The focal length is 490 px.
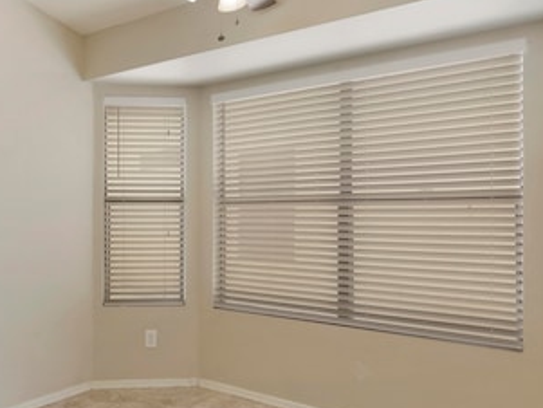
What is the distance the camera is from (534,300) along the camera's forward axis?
112 inches

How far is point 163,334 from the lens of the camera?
145 inches

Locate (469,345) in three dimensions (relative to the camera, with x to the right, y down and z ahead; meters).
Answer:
(1.06, 0.80, 2.95)

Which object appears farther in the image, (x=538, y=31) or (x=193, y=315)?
(x=193, y=315)

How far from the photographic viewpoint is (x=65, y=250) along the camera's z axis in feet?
11.1

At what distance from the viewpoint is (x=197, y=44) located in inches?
123

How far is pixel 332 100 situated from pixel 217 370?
2.14 m

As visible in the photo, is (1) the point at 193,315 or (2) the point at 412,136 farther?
(1) the point at 193,315

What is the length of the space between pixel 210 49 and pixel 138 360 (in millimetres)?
2346

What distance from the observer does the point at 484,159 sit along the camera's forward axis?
2995mm

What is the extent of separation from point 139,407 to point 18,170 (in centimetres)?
185

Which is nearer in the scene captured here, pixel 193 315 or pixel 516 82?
pixel 516 82

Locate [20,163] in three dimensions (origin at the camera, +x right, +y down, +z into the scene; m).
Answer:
(-1.70, -0.28, 3.05)

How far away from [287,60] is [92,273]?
82.9 inches

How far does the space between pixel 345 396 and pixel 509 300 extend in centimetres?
111

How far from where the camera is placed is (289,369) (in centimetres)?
342

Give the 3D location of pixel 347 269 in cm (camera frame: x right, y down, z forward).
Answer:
(46, 44, 332)

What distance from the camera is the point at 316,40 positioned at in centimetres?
299

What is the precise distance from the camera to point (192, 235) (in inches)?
149

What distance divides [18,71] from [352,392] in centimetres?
305

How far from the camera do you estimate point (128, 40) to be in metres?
3.40
